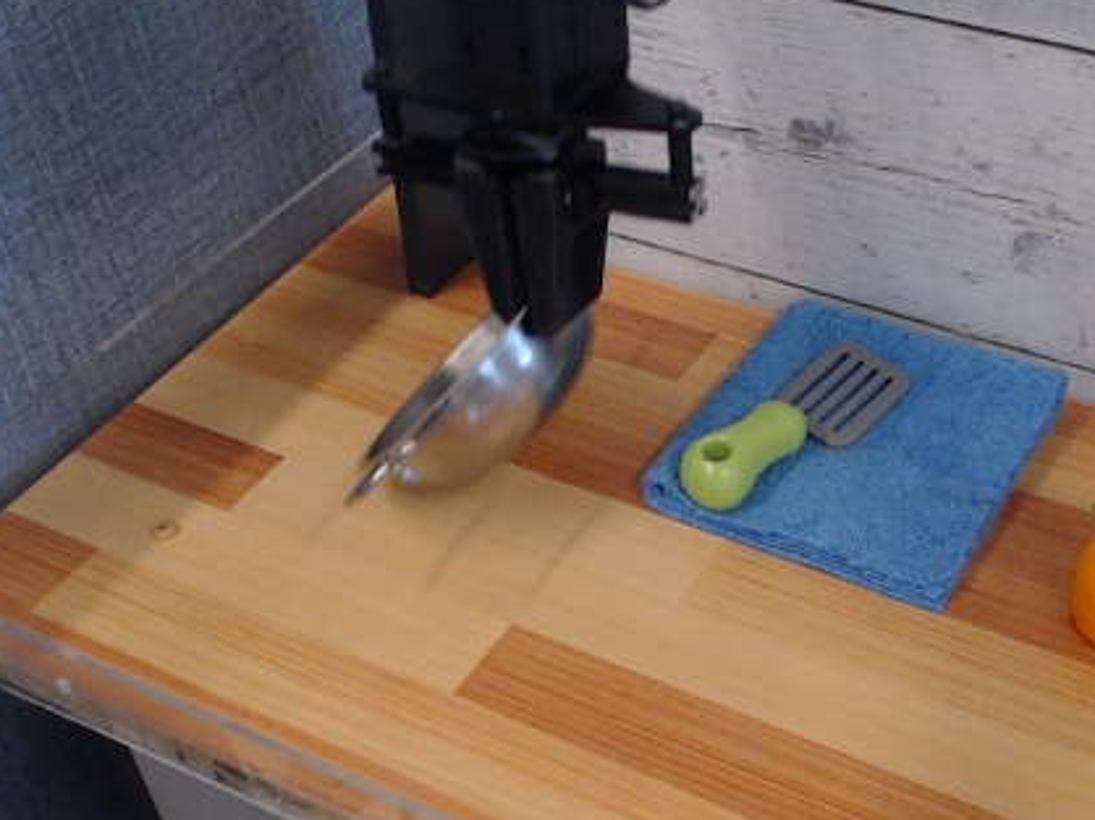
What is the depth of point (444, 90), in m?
0.43
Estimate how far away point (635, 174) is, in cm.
43.0
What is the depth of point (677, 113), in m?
0.41
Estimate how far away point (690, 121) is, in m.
0.41
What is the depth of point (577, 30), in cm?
41.9
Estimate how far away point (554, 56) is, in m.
0.41
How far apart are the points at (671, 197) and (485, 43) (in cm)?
6.2
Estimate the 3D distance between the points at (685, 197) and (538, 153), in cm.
5.1
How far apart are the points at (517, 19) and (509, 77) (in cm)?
1.6
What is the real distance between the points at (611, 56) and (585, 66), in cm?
1.5
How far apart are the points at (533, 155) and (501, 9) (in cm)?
4.7
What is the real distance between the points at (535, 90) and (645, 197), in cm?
3.9
